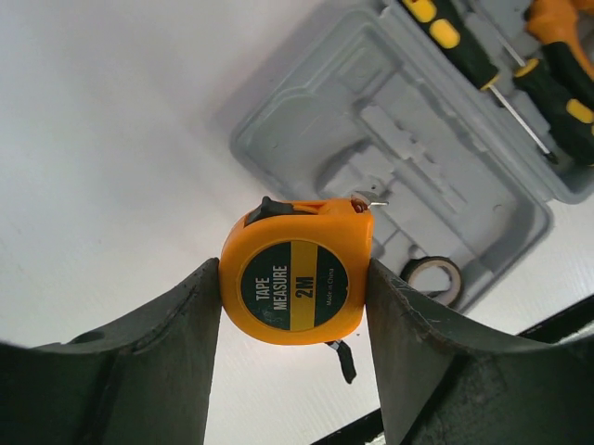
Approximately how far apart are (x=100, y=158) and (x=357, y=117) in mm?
174

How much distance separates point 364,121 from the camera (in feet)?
0.770

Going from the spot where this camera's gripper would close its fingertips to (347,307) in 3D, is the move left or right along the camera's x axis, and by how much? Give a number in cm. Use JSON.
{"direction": "right", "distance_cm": 2.0}

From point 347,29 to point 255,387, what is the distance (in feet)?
0.870

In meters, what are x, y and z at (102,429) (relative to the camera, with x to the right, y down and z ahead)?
(-0.033, 0.034, 0.059)

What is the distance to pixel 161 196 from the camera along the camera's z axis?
0.248 m

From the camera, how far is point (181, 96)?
0.775 feet

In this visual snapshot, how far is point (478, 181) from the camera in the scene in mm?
255

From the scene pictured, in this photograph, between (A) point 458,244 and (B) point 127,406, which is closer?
(B) point 127,406

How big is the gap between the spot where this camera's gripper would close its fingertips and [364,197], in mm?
112

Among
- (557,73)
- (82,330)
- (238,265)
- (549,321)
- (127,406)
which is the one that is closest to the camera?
(127,406)

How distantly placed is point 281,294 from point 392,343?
0.049 m

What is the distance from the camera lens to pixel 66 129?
0.774 ft

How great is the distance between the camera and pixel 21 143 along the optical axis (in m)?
0.236

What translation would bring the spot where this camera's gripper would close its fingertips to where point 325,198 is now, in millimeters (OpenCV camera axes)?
(19, -35, 95)

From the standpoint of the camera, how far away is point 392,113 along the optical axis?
0.787 feet

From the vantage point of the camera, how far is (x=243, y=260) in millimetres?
132

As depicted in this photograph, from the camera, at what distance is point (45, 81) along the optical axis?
0.229 meters

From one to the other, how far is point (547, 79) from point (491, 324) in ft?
0.593

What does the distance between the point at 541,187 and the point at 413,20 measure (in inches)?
5.45

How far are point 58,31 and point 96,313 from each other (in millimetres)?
190

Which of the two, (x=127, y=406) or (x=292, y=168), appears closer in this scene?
(x=127, y=406)

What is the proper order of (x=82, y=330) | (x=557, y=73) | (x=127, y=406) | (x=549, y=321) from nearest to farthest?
(x=127, y=406)
(x=557, y=73)
(x=82, y=330)
(x=549, y=321)

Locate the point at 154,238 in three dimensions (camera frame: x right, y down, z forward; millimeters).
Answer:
(-102, 11, 254)

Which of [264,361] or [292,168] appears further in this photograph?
[264,361]

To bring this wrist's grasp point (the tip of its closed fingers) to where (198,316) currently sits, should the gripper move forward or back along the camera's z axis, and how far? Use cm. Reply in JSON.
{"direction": "back", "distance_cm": 4.7}

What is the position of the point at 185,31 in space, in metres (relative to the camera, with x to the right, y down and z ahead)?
(-0.073, -0.123, 0.229)
